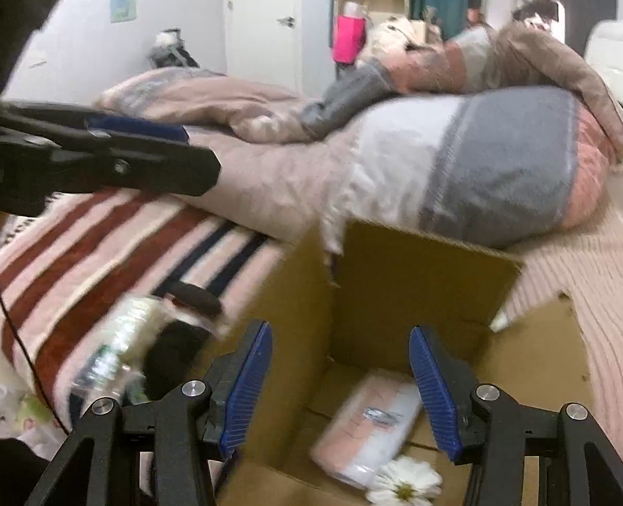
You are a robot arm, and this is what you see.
Q: What is the depth value of point column 246, row 482? A rough figure will do.
A: 14 cm
Q: Range to point column 528, row 99? A rough figure will do.
A: 41 cm
Q: How far from the camera would you say point column 464, row 451 is? A rough figure will do.
A: 6 cm
Q: How far does the camera sit from point column 149, row 257? A rough figure will do.
A: 47 cm
Q: Given 100 cm, is point column 468, row 25 nearer the camera than that?
A: nope
Q: What's the spatial distance between point column 246, row 482 and point column 464, row 451? A rough figure will do.
A: 13 cm
Q: Please identify which of point column 435, row 28 and point column 76, row 335 is nearest the camera.
A: point column 76, row 335
